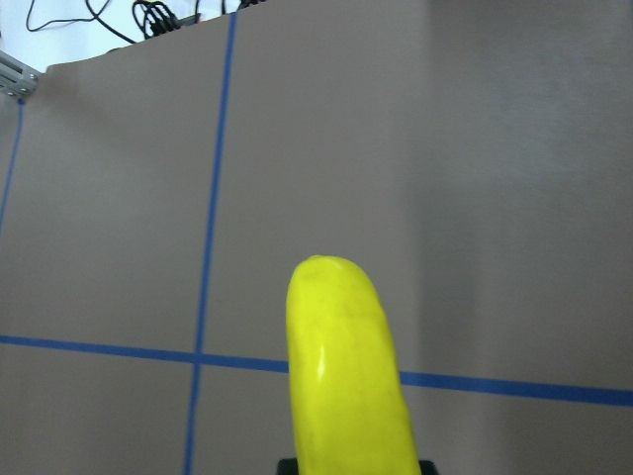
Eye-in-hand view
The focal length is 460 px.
Between the surface at (138, 139) and the surface at (171, 426), the one more in the foreground is the surface at (171, 426).
The range from the camera to the surface at (538, 349) is 33 centimetres.
The surface at (80, 438) has a depth from the camera of 54 centimetres.
Between the surface at (362, 404) and the surface at (371, 43), the lens is nearest to the surface at (362, 404).
In camera coordinates, the surface at (267, 46) has a depth of 52 centimetres.
